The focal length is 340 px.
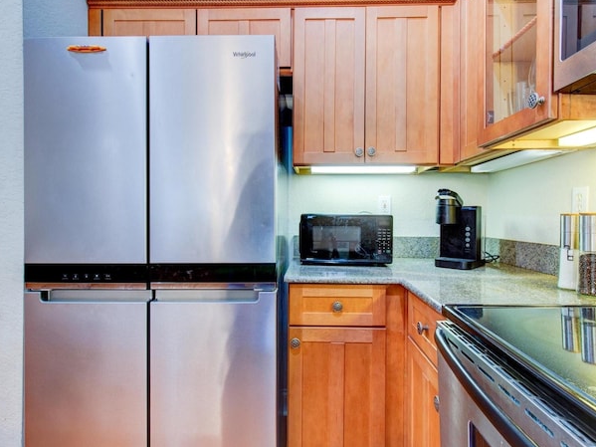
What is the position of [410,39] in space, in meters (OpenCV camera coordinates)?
(0.50, -0.82, 1.54)

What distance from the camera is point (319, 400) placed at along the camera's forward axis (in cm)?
130

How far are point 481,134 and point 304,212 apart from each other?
931 millimetres

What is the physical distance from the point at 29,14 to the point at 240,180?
112cm

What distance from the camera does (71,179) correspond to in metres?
1.21

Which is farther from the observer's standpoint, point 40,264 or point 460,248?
point 460,248

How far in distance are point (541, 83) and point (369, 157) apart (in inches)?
28.6

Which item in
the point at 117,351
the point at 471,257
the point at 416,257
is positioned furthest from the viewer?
the point at 416,257

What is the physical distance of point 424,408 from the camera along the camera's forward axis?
3.65 feet

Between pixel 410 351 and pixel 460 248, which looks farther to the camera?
pixel 460 248

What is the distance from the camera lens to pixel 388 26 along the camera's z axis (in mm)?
1538

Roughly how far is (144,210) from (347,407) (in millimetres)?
1054

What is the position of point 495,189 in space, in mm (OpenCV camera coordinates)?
(1028, -177, 1796)

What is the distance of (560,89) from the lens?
2.82 feet

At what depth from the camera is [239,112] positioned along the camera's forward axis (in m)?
1.21

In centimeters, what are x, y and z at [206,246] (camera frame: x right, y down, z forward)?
(-33, 8, 121)

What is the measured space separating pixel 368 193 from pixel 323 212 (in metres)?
0.27

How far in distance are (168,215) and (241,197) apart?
0.88 ft

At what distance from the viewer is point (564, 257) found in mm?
1098

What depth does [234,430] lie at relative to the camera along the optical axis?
1.19 m

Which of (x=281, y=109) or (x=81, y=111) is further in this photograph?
(x=281, y=109)

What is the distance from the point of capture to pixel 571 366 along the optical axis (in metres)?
0.51

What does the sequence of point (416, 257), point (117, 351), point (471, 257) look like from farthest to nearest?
point (416, 257) > point (471, 257) > point (117, 351)
